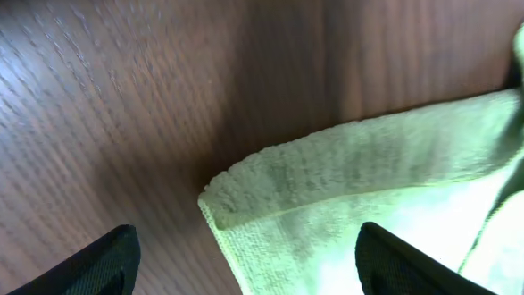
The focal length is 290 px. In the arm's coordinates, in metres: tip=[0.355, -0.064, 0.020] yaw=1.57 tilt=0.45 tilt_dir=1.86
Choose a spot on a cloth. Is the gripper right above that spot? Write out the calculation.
Cloth: pixel (410, 171)
Where the gripper would land: (213, 199)
Offset right in the image ≈ 0.114 m
Offset up in the image ≈ -0.008 m (as if seen from straight overhead; perspective puts the point's pixel above the landing spot)
Image right, in the arm's axes = (cos(yaw), sin(yaw)) = (cos(1.57), sin(1.57)) = (0.001, 1.000)
Image up, in the arm's axes = (-sin(yaw), cos(yaw)) = (-1.000, 0.001)
Move = offset right * image right + offset up * image up = 0.114 * (0.001, 1.000) + (-0.008) * (-1.000, 0.001) = (0.008, 0.114) m
New position = tip + move = (0.355, -0.064) + (0.008, 0.114) = (0.363, 0.050) m
Distance to move = sqrt(0.008^2 + 0.114^2) = 0.114 m
Lined up (within 0.02 m)? 0.114 >= 0.02, so no
